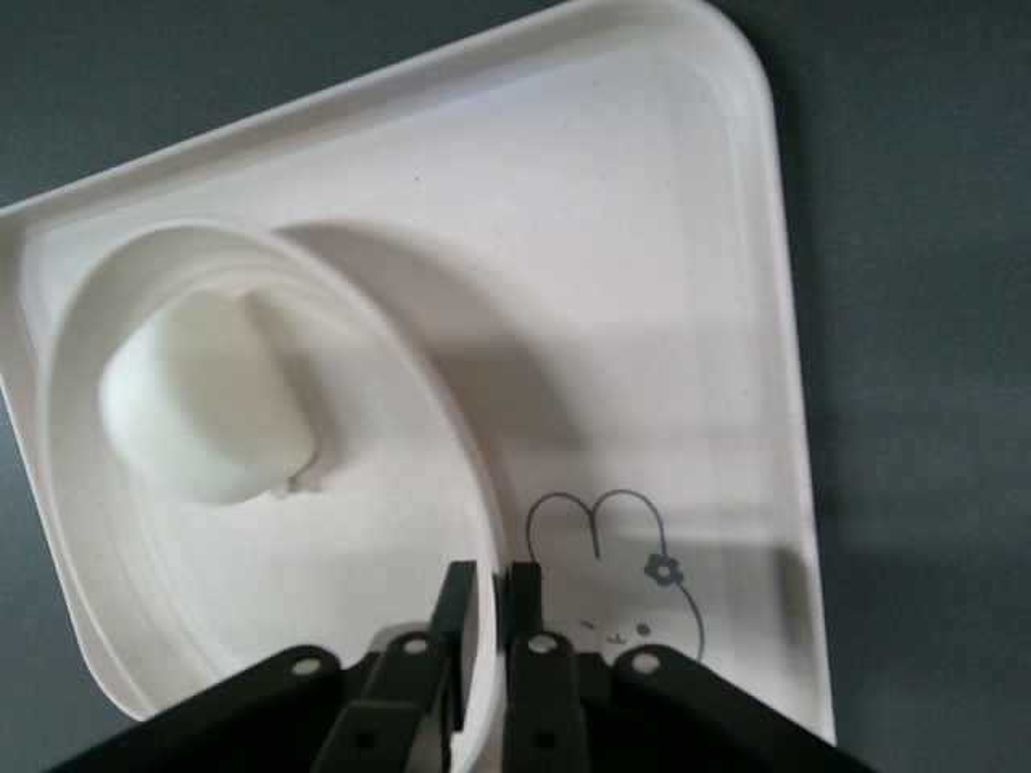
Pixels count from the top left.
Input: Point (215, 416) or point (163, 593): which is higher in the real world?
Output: point (215, 416)
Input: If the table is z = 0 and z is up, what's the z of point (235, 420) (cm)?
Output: roughly 3.8 centimetres
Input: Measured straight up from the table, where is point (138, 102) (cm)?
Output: roughly 0.0 centimetres
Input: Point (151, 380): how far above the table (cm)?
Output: roughly 4.9 centimetres
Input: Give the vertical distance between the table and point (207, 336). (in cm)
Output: roughly 3.3 centimetres
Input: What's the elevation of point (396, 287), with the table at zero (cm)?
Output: roughly 0.0 centimetres
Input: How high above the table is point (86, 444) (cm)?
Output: roughly 2.6 centimetres
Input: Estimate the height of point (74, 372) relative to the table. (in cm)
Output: roughly 2.9 centimetres
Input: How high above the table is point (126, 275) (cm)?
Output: roughly 2.7 centimetres
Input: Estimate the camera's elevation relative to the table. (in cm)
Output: roughly 16.7 centimetres
